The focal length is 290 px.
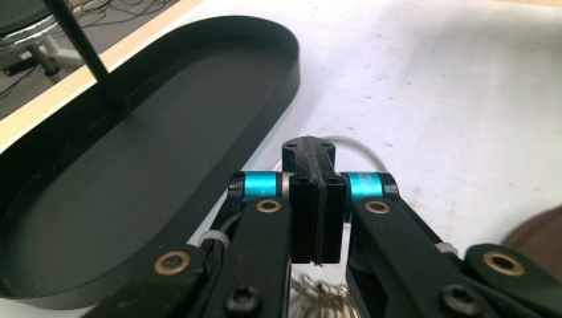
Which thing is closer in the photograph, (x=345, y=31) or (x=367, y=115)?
(x=367, y=115)

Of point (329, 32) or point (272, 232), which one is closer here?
point (272, 232)

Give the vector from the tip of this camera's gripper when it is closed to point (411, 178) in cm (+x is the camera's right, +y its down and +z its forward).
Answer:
(8.0, 0.7, 8.5)

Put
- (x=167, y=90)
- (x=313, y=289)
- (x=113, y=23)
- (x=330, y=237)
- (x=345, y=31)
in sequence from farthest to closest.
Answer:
1. (x=113, y=23)
2. (x=345, y=31)
3. (x=167, y=90)
4. (x=313, y=289)
5. (x=330, y=237)

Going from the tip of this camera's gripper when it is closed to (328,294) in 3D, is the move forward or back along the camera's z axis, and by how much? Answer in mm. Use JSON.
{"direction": "forward", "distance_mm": 38}

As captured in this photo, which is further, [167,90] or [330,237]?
[167,90]

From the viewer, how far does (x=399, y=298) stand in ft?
0.175

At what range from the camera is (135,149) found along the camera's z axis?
0.780 ft

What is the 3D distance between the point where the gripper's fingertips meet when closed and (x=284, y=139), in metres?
0.119

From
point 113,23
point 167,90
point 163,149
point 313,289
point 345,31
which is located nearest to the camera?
point 313,289

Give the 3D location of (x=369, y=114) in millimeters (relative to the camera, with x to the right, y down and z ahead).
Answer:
(74, -36, 239)

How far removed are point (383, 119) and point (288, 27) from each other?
0.182 meters

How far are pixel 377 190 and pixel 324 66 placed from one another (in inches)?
8.70

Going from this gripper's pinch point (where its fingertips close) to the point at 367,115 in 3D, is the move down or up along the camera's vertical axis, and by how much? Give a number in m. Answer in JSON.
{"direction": "up", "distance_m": 0.041}

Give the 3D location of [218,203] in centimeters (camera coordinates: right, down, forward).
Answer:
(-4.2, 3.1, 19.7)

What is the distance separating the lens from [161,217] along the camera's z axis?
0.641ft

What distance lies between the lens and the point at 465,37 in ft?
0.973

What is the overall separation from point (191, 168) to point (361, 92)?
160 millimetres

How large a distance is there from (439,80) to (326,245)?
238mm

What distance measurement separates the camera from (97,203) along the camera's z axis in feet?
0.679

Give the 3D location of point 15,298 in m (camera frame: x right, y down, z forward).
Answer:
(-0.137, 0.073, 0.148)

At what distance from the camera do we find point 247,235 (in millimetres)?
63

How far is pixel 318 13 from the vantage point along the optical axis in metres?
0.356

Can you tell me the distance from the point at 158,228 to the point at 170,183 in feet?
0.118

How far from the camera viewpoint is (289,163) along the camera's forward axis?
3.95 inches

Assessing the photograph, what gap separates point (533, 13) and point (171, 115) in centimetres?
39.8

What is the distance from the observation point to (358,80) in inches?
10.56
